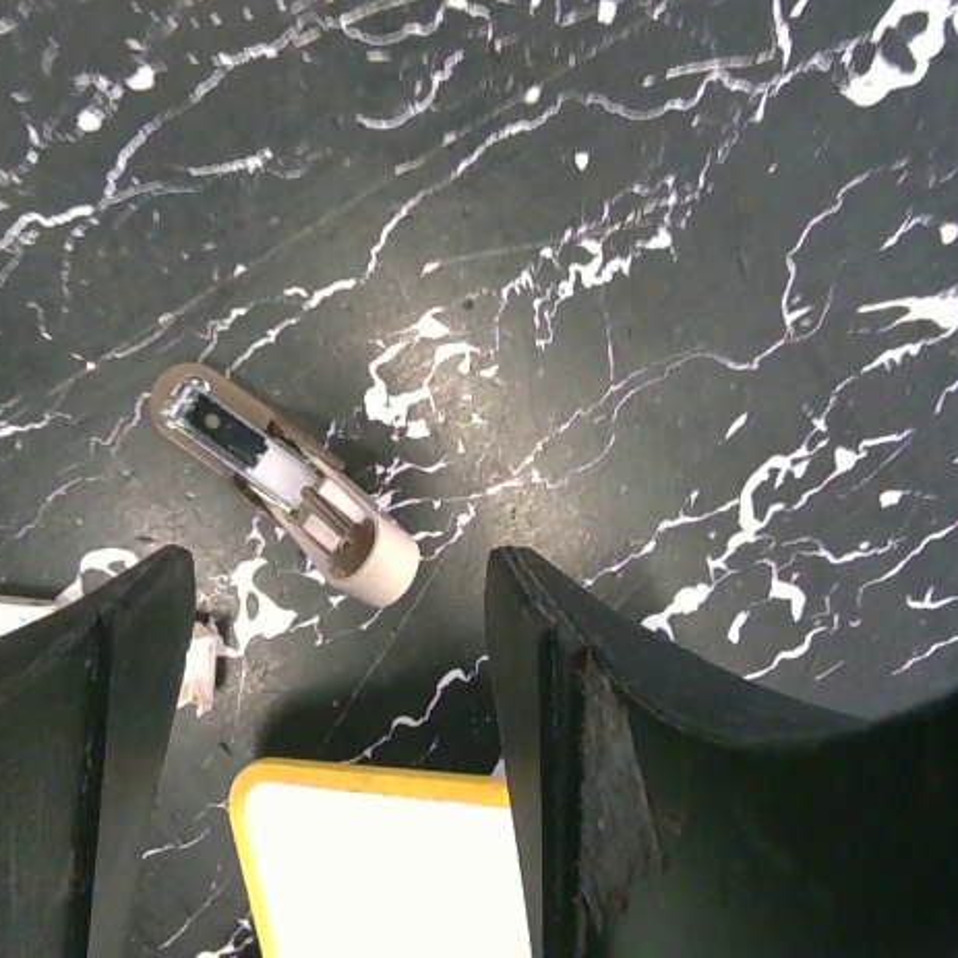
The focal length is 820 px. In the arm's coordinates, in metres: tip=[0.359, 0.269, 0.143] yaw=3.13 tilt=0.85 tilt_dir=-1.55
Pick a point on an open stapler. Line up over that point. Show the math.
Open stapler: pixel (286, 481)
Going straight down, the gripper lands at: (352, 527)
Gap right in the image ≈ -0.022 m
Gap up in the image ≈ 0.010 m
Image right, in the arm's axes = (cos(yaw), sin(yaw)) = (cos(3.13), sin(3.13)) = (-1.000, 0.012)
Image up, in the arm's axes = (-sin(yaw), cos(yaw)) = (-0.012, -1.000)
Move = gap right × image right + gap up × image up = -0.022 × (-1.000, 0.012) + 0.010 × (-0.012, -1.000) = (0.022, -0.010) m
New position = tip + move = (0.359, 0.269) + (0.022, -0.010) = (0.381, 0.259) m
Distance to move = √(0.022² + (-0.010)²) = 0.024 m
Lined up to begin with (within 0.02 m)? 0.024 ≥ 0.02, so no
